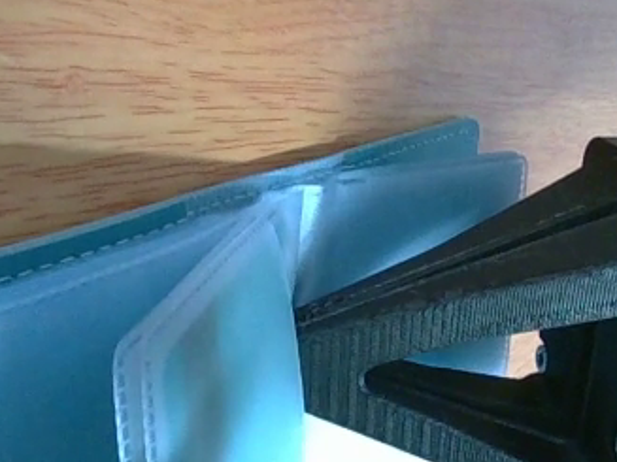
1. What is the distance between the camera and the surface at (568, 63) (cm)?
Maybe 23.6 cm.
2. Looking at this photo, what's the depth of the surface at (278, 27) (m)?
It's about 0.127 m away.
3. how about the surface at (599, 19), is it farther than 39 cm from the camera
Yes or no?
no
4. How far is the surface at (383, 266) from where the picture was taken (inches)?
Roughly 6.1 in from the viewpoint.
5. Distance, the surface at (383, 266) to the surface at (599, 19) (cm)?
Around 14.6 cm.
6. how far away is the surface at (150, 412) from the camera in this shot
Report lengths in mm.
Depth: 76 mm.
